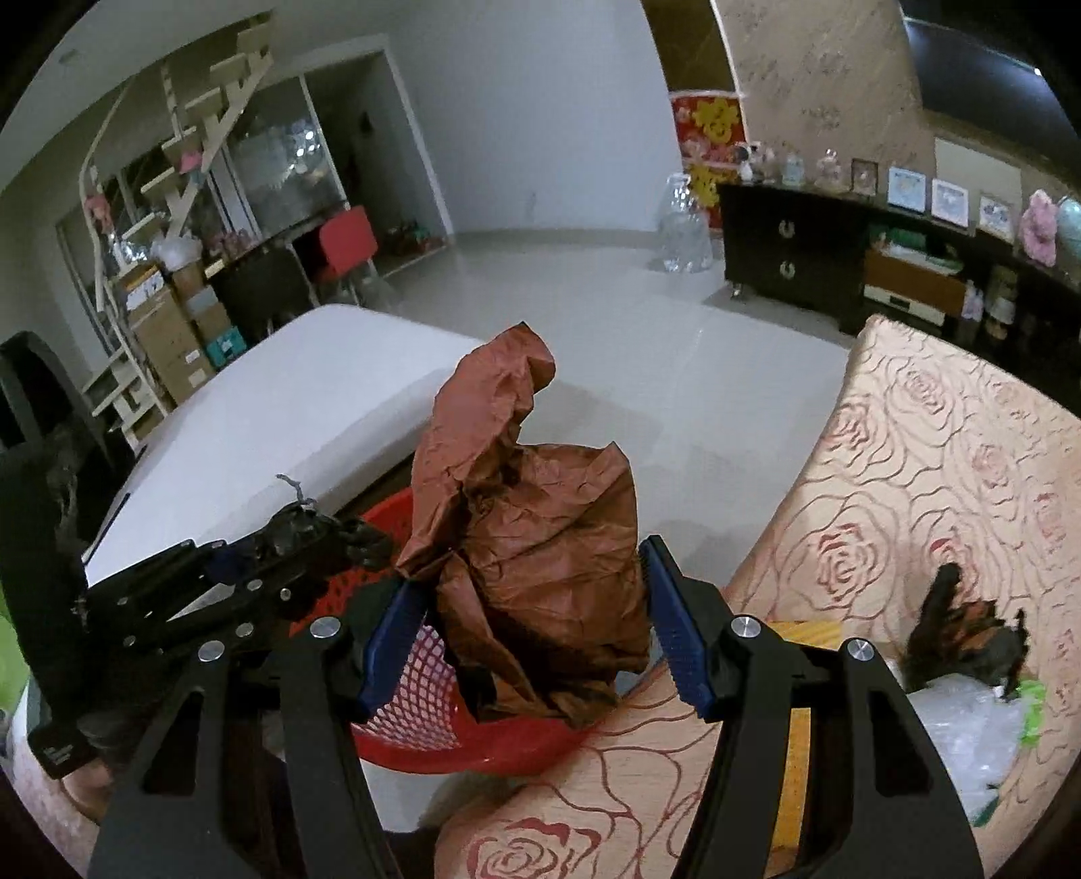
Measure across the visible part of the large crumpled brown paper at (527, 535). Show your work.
Actual size ≈ 5.9 cm
Edges: (430, 587), (633, 480)
Size in pixels = √((633 - 430)² + (587 - 480)²) = 229 px
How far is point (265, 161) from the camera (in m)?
2.16
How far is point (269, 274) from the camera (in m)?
1.77
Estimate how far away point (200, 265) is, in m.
1.56
